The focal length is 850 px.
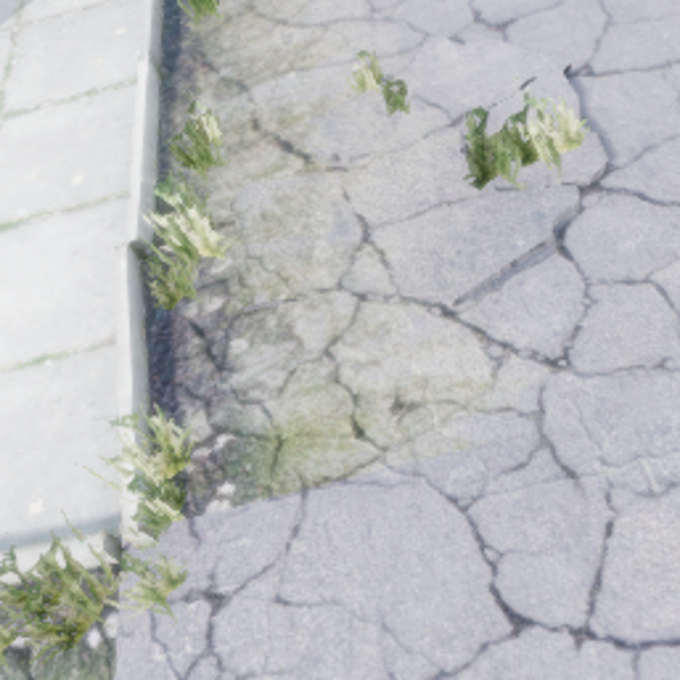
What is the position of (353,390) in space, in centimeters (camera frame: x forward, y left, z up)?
(365, -7, -20)

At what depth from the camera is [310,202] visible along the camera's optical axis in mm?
4328

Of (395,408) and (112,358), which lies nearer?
(395,408)

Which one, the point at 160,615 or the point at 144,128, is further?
the point at 144,128

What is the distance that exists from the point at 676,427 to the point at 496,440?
692mm

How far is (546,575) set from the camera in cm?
299

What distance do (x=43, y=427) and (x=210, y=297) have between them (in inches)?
36.6

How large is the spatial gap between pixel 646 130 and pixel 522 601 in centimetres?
238

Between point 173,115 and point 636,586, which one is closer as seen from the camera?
point 636,586

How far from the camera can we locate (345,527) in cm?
331

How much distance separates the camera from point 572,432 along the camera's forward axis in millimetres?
3253

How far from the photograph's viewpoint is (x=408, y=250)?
3.99m

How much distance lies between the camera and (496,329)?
142 inches

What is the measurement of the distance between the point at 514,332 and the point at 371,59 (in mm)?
1908

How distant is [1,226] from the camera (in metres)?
4.88

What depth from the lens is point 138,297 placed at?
13.8ft

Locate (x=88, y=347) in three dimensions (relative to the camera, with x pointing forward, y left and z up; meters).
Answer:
(4.19, 1.17, -0.02)

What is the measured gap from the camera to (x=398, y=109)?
455 cm

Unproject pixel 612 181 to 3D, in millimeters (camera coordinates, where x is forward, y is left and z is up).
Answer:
(3882, -1311, 765)

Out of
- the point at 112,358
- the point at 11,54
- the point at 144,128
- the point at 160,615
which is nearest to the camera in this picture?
the point at 160,615

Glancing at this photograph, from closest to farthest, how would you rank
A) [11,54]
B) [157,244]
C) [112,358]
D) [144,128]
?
[112,358]
[157,244]
[144,128]
[11,54]

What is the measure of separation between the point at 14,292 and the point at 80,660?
201cm

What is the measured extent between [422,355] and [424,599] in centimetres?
103
